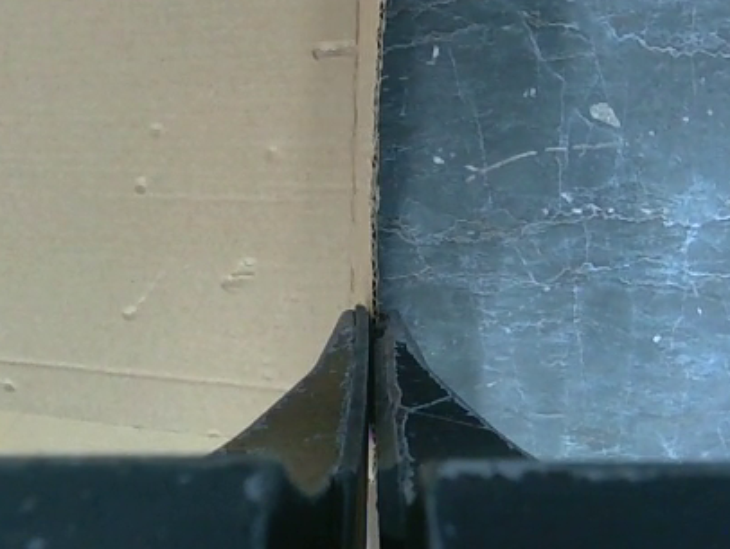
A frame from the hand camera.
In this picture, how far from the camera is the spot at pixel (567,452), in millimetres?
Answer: 248 millimetres
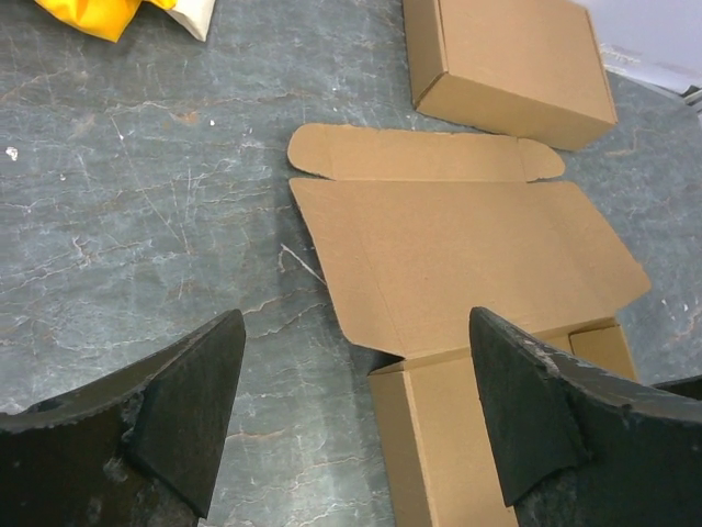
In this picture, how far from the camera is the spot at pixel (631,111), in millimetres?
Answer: 672 millimetres
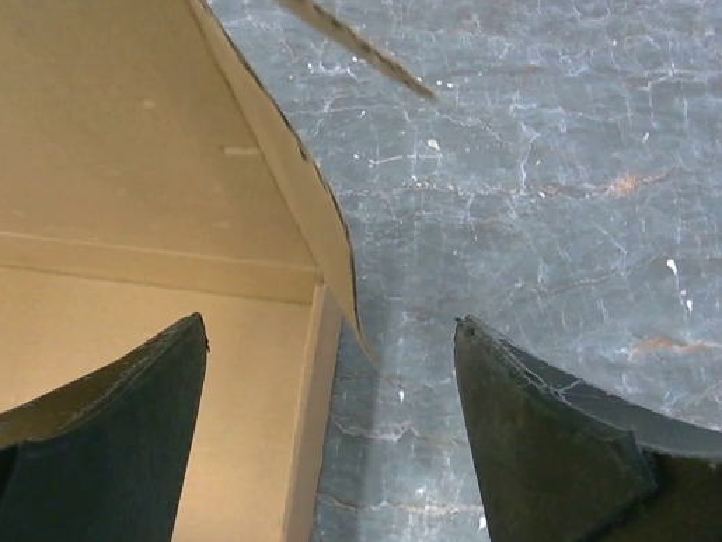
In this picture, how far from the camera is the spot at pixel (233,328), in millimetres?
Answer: 324 millimetres
